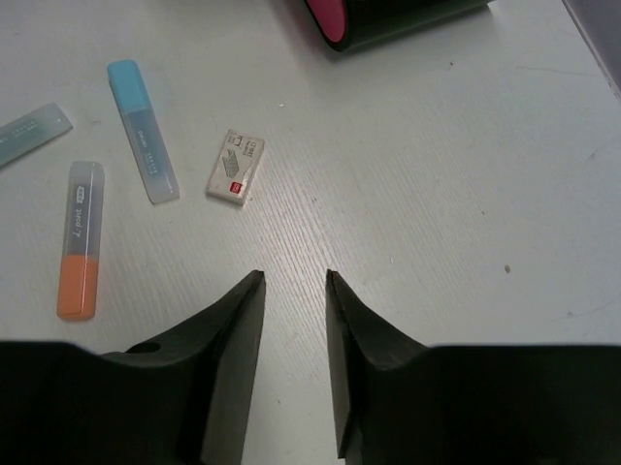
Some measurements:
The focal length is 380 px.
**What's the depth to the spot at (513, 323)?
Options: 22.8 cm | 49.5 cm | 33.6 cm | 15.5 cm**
33.6 cm

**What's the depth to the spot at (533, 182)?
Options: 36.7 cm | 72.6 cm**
36.7 cm

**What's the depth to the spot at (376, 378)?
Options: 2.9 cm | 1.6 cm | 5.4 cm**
5.4 cm

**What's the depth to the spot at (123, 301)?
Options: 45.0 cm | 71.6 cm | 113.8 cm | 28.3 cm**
28.3 cm

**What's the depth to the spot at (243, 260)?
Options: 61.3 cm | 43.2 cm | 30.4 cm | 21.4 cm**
30.4 cm

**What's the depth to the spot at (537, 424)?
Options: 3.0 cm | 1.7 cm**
3.0 cm

